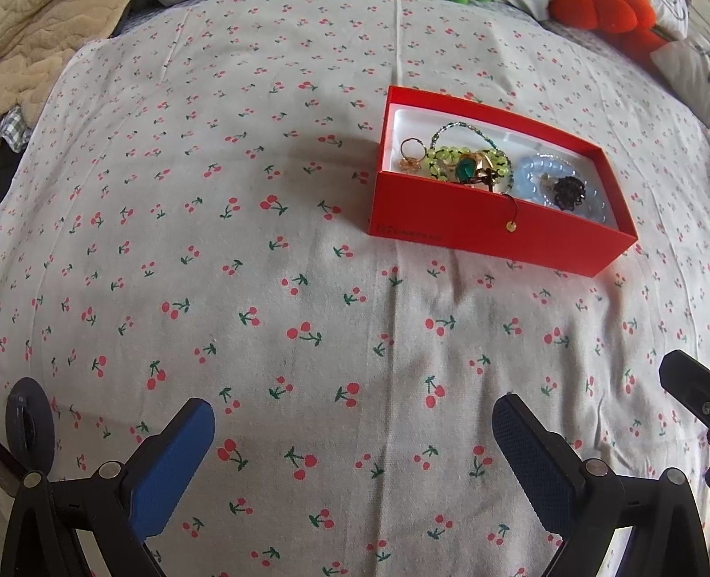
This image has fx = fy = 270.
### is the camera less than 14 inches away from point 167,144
Yes

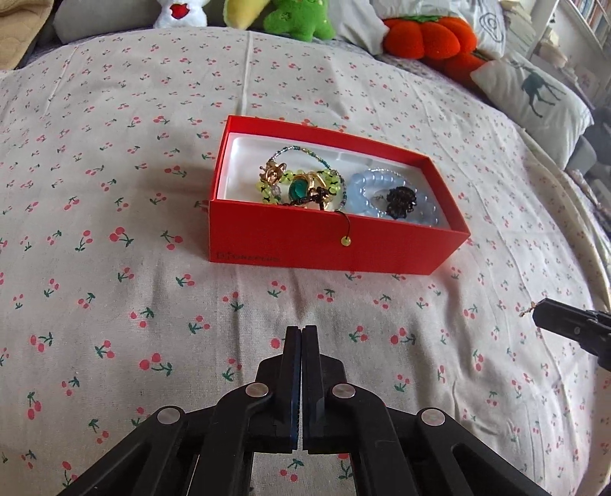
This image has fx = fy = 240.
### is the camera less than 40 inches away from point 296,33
Yes

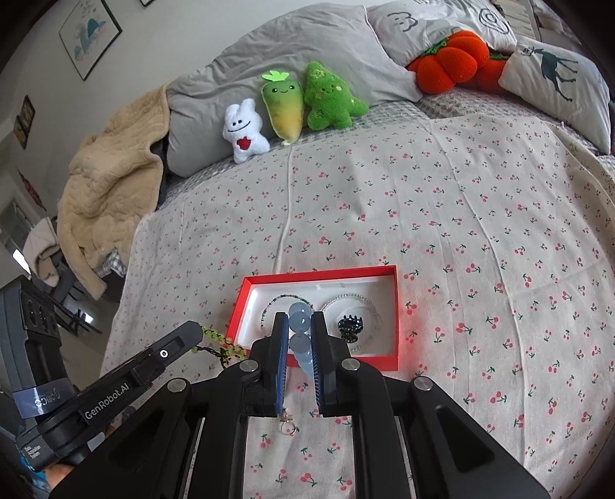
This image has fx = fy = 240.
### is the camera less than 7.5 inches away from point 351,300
No

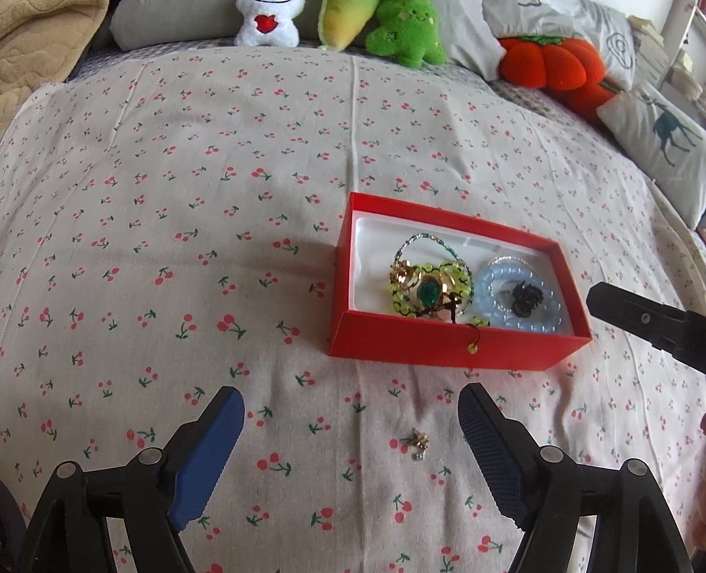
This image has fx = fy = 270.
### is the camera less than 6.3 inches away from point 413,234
No

